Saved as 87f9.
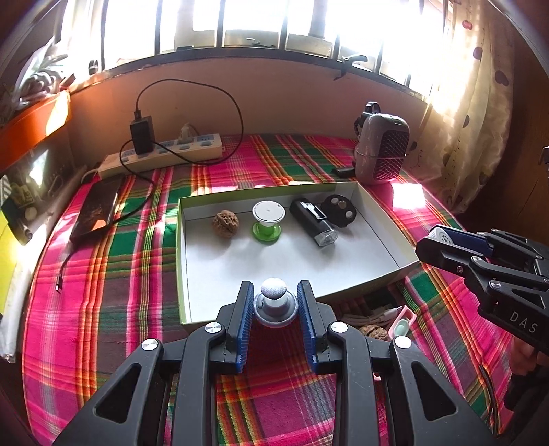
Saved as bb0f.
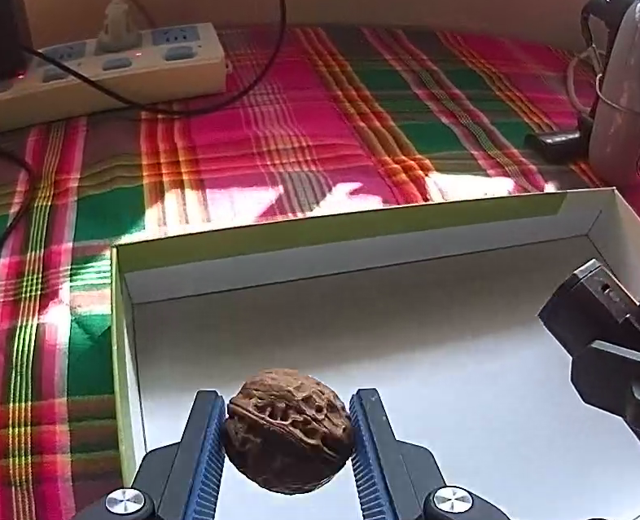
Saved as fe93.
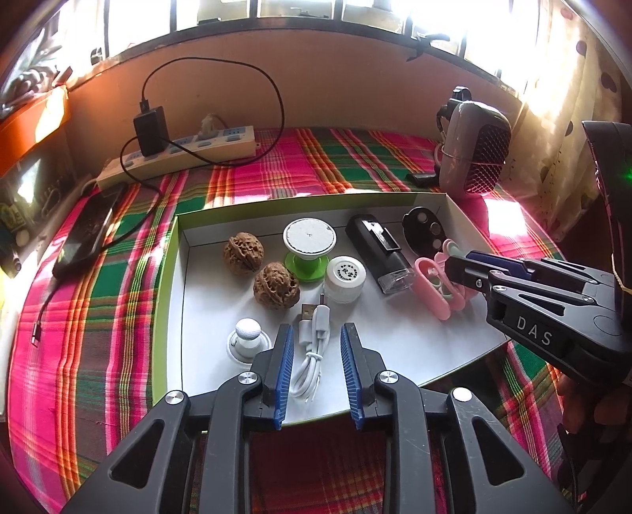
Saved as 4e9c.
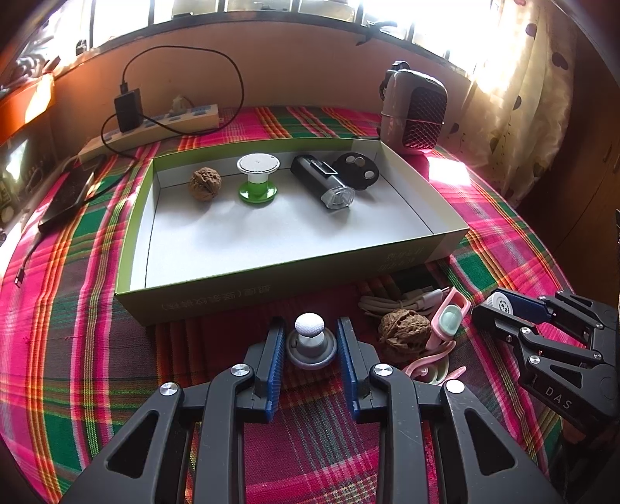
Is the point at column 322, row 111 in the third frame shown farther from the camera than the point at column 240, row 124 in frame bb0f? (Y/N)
Y
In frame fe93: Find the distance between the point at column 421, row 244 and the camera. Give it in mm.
~184 millimeters
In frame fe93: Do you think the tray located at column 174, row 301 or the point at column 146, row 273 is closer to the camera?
the tray located at column 174, row 301
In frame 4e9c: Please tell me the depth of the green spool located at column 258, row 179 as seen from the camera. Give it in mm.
~176 millimeters
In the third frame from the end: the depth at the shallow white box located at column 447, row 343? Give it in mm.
~196 millimeters
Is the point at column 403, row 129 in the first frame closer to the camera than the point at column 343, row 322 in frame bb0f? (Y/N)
N
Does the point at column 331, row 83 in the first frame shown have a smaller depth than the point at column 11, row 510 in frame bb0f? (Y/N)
N
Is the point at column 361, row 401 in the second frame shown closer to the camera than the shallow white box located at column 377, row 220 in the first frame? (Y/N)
Y
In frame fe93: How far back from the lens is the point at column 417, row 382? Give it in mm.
~129 millimeters
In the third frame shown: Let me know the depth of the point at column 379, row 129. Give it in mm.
~421 millimeters
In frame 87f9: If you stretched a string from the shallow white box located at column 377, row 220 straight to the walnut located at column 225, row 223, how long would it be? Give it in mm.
~190 millimeters
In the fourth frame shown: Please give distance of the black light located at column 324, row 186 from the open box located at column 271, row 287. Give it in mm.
~103 millimeters
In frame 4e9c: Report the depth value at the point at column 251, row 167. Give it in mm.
~168 millimeters
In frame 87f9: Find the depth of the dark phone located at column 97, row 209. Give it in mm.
~228 millimeters
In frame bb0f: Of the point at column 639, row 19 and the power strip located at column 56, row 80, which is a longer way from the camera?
the power strip located at column 56, row 80
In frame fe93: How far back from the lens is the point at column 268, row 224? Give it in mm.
~187 millimeters
